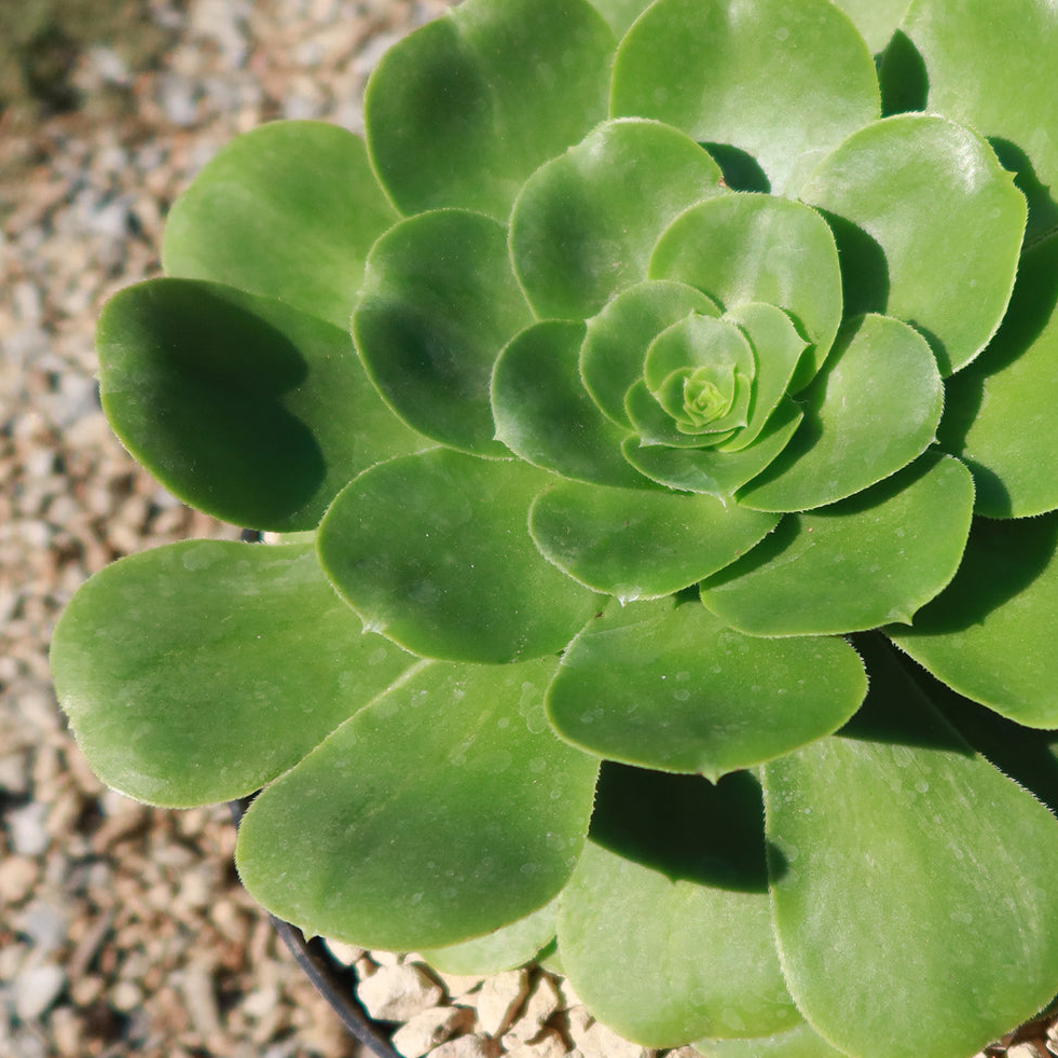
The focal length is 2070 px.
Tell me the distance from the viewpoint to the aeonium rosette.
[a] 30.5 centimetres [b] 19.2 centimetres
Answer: a
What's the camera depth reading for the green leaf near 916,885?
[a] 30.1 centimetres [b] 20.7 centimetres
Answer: a
